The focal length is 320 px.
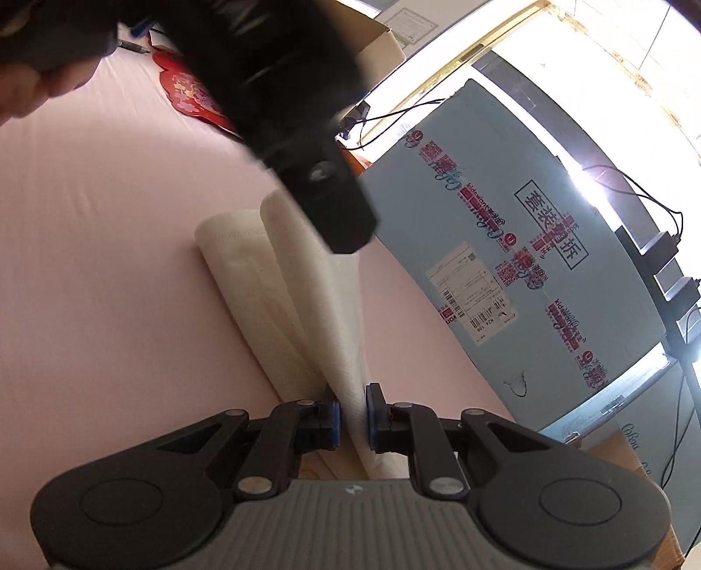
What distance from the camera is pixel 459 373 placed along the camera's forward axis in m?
0.361

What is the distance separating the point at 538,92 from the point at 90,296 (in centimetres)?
374.2

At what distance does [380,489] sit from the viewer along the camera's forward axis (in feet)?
0.180

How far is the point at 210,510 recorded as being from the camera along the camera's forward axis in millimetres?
46

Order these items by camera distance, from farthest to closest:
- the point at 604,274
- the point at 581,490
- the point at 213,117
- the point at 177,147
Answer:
1. the point at 604,274
2. the point at 213,117
3. the point at 177,147
4. the point at 581,490

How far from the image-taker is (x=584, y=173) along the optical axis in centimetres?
260.8

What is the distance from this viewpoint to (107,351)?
3.59 inches

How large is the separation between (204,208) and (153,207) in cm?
4.2

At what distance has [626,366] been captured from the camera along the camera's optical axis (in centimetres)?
34.0

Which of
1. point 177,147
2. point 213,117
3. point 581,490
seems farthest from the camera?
point 213,117

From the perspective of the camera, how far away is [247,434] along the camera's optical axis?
3.31 inches

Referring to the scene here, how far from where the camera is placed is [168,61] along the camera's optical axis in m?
0.316

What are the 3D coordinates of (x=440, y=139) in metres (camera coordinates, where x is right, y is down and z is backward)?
(0.127, -0.246, -0.411)

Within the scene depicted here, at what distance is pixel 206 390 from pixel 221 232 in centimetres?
7.9

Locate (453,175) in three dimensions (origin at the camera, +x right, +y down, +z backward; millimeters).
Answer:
(143, -189, -413)

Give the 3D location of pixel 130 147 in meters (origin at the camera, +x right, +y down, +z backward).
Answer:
(-0.149, -0.110, -0.163)

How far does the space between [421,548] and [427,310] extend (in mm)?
388

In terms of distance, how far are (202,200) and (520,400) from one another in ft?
1.502

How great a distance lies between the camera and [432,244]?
44.2 centimetres

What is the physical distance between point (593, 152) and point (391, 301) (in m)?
3.759

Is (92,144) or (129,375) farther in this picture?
(92,144)

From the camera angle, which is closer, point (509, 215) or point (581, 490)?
point (581, 490)

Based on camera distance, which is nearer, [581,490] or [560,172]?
[581,490]
